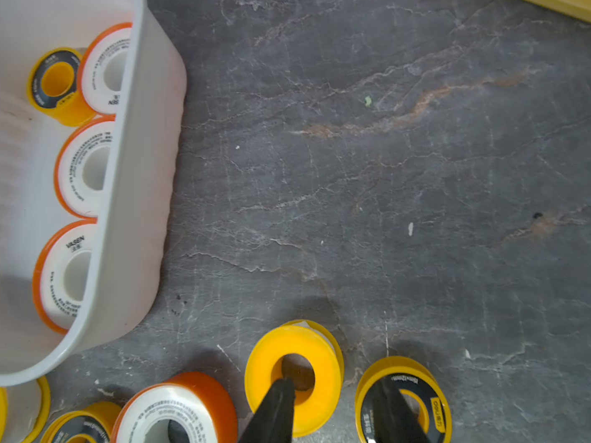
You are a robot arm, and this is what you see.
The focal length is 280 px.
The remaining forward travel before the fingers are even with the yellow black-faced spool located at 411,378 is 4.9 centimeters.
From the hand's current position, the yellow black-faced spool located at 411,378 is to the right.
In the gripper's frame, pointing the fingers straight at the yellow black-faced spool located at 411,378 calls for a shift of 4.6 centimeters right and 5.7 centimeters down.
